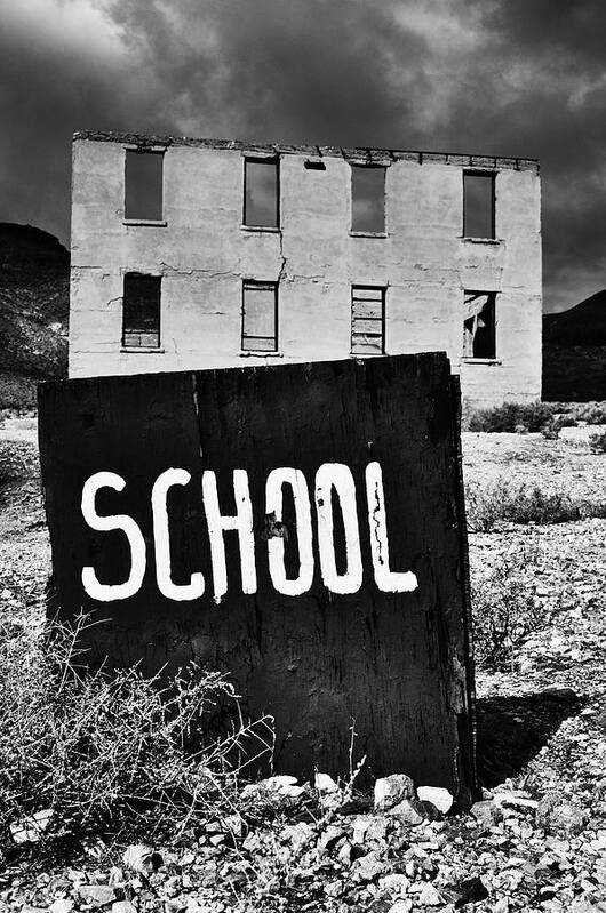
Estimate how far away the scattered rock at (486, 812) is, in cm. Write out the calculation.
Endpoints: (470, 813), (502, 813)
Physical span ≈ 9.2 cm
Apparent span = 502 - 470 = 32 px
Focal length ≈ 840 px
Distance = focal length × physical span / apparent span = 840 × 9.2 / 32 = 241.5 cm
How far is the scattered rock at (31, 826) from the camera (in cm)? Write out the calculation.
Endpoints: (10, 830), (53, 811)
Physical span ≈ 12.4 cm
Apparent span = √((53 - 10)² + (830 - 811)²) = 47 px
Distance = focal length × physical span / apparent span = 840 × 12.4 / 47 = 221.6 cm
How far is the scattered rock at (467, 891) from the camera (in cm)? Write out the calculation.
Endpoints: (443, 898), (485, 886)
Physical span ≈ 10.4 cm
Apparent span = √((485 - 443)² + (898 - 886)²) = 44 px
Distance = focal length × physical span / apparent span = 840 × 10.4 / 44 = 198.5 cm
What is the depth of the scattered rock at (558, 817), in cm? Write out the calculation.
Endpoints: (534, 816), (588, 816)
Physical span ≈ 15.0 cm
Apparent span = 588 - 534 = 54 px
Distance = focal length × physical span / apparent span = 840 × 15.0 / 54 = 233.3 cm
